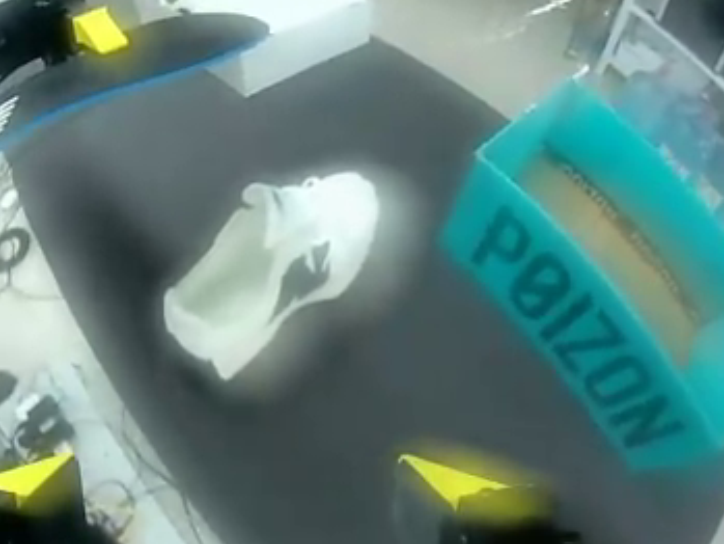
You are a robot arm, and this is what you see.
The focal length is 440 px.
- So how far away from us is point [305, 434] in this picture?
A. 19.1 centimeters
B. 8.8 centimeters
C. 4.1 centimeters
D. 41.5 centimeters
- D. 41.5 centimeters
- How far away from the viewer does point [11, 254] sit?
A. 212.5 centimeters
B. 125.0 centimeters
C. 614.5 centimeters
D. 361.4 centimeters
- B. 125.0 centimeters
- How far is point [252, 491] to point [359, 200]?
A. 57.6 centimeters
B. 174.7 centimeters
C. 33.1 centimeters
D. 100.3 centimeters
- C. 33.1 centimeters
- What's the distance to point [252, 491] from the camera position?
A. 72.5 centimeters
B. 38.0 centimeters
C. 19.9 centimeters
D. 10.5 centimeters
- B. 38.0 centimeters
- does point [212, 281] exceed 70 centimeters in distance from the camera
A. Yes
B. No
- B. No
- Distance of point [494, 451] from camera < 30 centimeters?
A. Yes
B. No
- B. No
